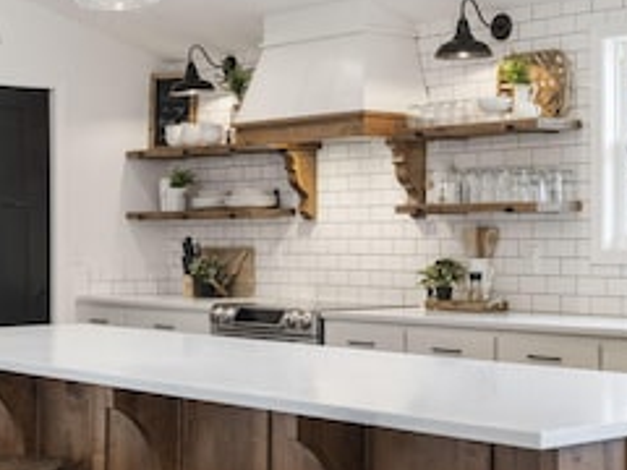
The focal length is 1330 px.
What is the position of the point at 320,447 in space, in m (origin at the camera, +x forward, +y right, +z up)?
(3.07, 0.01, -0.49)

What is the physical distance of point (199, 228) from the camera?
7994 millimetres

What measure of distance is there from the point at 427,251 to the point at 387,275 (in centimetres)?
30

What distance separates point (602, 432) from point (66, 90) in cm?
570

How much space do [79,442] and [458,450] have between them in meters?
1.61

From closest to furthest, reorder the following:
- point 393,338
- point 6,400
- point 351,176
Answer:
point 6,400 < point 393,338 < point 351,176

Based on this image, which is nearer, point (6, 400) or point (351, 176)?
point (6, 400)

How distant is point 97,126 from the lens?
25.7 feet

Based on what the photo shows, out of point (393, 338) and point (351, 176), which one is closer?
point (393, 338)

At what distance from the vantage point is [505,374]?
10.8ft

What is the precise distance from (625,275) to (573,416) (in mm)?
3315

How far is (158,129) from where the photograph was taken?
803 cm

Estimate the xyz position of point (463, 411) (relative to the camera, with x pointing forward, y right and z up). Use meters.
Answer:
(2.58, 0.29, -0.34)

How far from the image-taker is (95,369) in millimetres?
3444

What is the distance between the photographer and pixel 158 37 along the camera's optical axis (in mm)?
7726

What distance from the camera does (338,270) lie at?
7073 mm

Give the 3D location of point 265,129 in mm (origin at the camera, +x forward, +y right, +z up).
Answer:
(6821, -247, 540)

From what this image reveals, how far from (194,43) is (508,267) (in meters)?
2.48

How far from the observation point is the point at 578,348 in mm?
5067

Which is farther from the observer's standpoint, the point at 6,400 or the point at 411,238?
the point at 411,238

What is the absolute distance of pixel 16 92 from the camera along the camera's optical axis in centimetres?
754

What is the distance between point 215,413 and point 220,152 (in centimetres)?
407

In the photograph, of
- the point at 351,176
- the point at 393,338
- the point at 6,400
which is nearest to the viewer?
the point at 6,400
